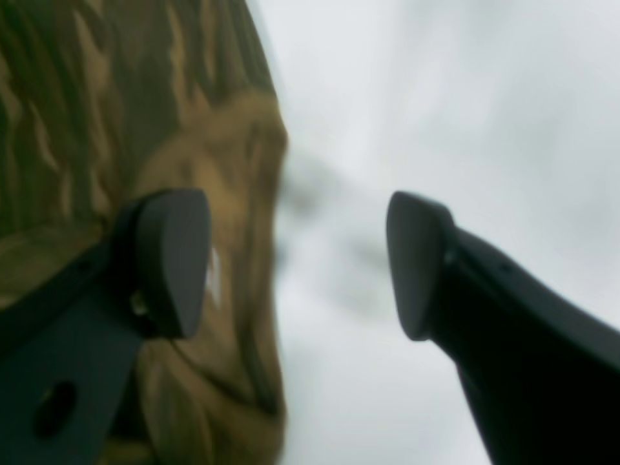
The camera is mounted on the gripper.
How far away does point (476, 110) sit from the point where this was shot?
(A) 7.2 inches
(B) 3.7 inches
(A)
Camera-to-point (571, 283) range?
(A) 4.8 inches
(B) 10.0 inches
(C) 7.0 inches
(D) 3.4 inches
(C)
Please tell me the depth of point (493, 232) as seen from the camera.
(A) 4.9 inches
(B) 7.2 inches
(B)
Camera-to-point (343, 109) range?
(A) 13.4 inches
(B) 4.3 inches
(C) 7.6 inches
(C)
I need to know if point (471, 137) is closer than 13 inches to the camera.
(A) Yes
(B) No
(A)
